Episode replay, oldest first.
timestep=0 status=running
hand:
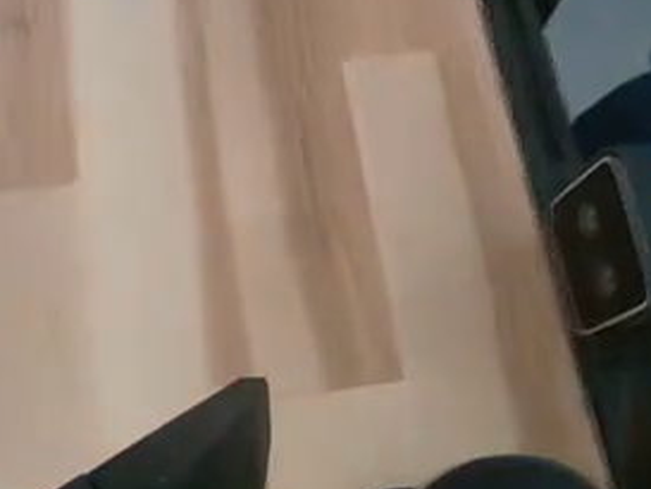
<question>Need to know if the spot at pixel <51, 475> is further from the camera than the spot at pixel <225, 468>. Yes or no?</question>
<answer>yes</answer>
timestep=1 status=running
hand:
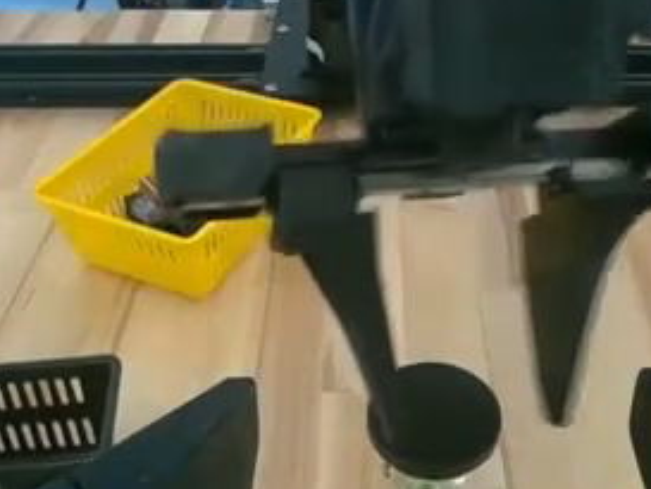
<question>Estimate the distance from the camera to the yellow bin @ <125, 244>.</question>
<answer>The yellow bin @ <125, 244> sits 44.0 centimeters from the camera.</answer>
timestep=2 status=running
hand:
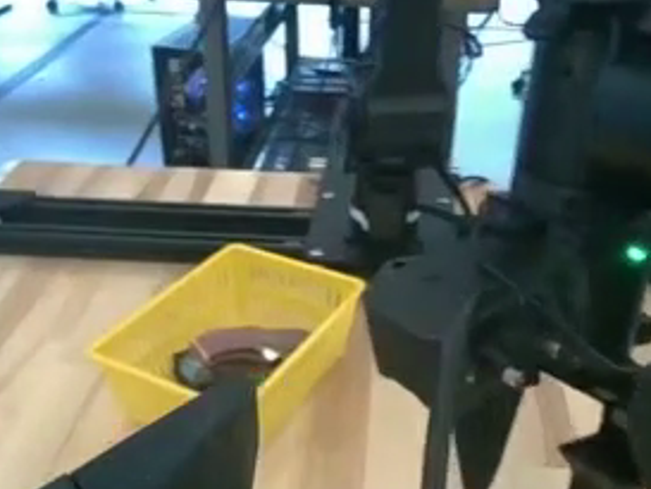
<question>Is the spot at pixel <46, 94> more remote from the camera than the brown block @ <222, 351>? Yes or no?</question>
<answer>yes</answer>
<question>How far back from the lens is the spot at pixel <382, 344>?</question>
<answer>From where the picture was taken, the spot at pixel <382, 344> is about 26.0 centimeters away.</answer>
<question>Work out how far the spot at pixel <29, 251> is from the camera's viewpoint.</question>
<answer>The estimated depth of the spot at pixel <29, 251> from the camera is 67.3 centimeters.</answer>
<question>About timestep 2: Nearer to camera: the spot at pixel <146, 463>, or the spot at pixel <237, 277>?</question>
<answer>Between the spot at pixel <146, 463> and the spot at pixel <237, 277>, the lens is nearest to the spot at pixel <146, 463>.</answer>
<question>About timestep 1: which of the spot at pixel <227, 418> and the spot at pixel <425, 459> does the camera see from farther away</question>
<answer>In terms of distance to the camera, between the spot at pixel <227, 418> and the spot at pixel <425, 459> the larger belongs to the spot at pixel <425, 459>.</answer>
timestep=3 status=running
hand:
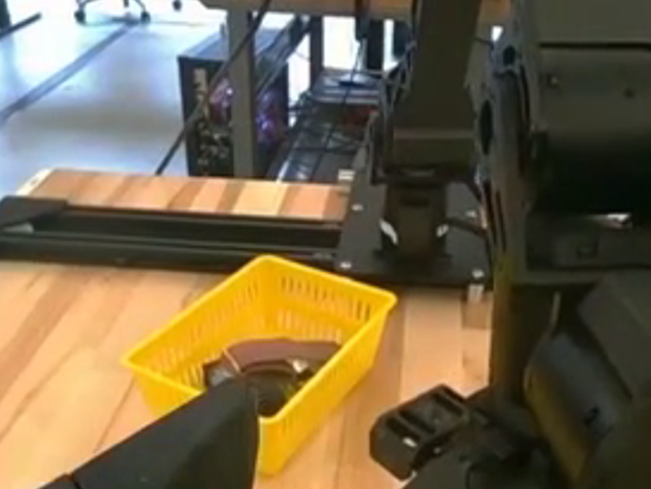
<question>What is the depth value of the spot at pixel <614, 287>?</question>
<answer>The photo places the spot at pixel <614, 287> at a depth of 21.4 centimeters.</answer>
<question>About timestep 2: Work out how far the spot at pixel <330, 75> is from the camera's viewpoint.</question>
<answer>Relative to the camera, the spot at pixel <330, 75> sits at a depth of 312.8 centimeters.</answer>
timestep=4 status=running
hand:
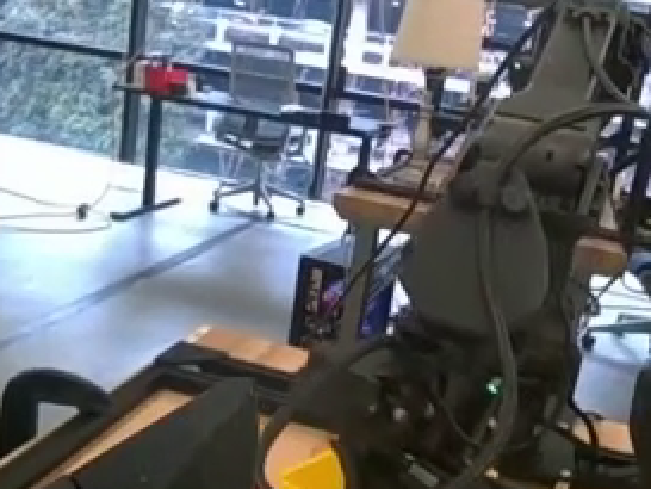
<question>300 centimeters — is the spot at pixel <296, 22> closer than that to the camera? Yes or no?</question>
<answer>no</answer>
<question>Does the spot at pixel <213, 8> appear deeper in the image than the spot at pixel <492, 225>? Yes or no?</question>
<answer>yes</answer>
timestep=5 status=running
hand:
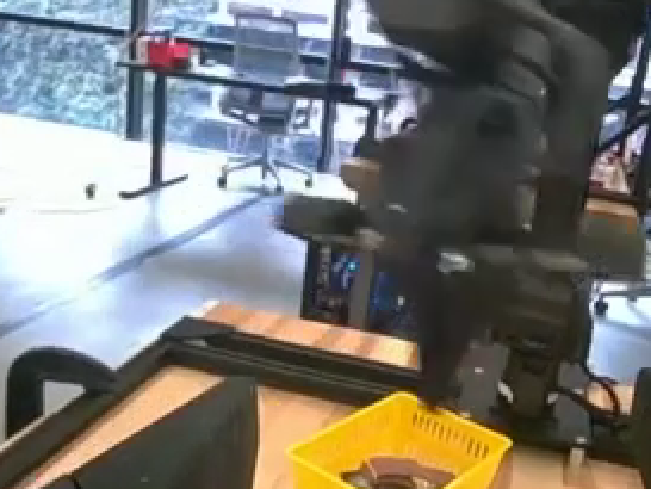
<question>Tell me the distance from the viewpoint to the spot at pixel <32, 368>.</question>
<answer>The distance between the lens and the spot at pixel <32, 368> is 70.3 centimeters.</answer>
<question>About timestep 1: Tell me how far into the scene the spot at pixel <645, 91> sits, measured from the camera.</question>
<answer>The camera is separated from the spot at pixel <645, 91> by 60.6 centimeters.</answer>
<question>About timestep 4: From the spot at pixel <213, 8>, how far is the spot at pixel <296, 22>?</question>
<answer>A string stretched from the spot at pixel <213, 8> to the spot at pixel <296, 22> would measure 54.6 centimeters.</answer>
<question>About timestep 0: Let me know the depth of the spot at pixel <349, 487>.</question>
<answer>The estimated depth of the spot at pixel <349, 487> from the camera is 21.5 centimeters.</answer>
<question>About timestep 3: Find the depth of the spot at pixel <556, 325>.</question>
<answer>The range from the camera to the spot at pixel <556, 325> is 22.7 centimeters.</answer>
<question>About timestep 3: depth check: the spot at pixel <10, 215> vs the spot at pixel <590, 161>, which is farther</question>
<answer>Of the spot at pixel <10, 215> and the spot at pixel <590, 161>, the one farther from the camera is the spot at pixel <10, 215>.</answer>
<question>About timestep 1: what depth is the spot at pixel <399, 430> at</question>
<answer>Along the camera's viewing axis, the spot at pixel <399, 430> is 25.8 centimeters out.</answer>
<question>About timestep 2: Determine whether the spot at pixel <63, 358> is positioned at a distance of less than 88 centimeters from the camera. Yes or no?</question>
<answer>yes</answer>
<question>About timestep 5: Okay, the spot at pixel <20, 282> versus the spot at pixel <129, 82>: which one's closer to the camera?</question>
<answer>Out of the spot at pixel <20, 282> and the spot at pixel <129, 82>, closest to the camera is the spot at pixel <20, 282>.</answer>
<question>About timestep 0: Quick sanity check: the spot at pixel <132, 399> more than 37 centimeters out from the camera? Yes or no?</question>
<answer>no</answer>
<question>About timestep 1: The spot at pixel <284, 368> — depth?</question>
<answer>The range from the camera to the spot at pixel <284, 368> is 41.2 centimeters.</answer>
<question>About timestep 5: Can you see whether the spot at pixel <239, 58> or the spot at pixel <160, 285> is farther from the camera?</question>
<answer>Of the two, the spot at pixel <239, 58> and the spot at pixel <160, 285>, the farther is the spot at pixel <239, 58>.</answer>
